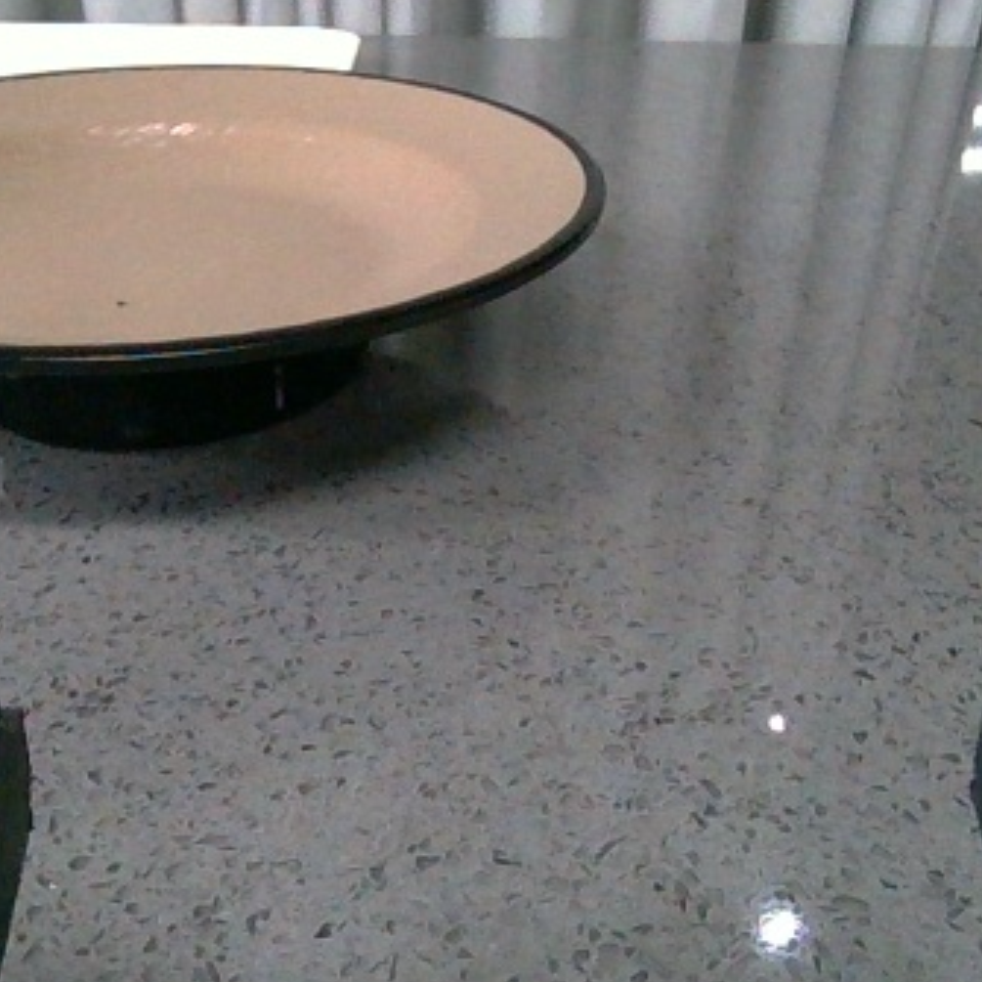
How far do I shift left or right to line up with the plate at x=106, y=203? Answer: Close to 89 millimeters to the left.
Distance the end effector must still advance to draw even with the plate? Answer: About 259 millimeters along the axis.
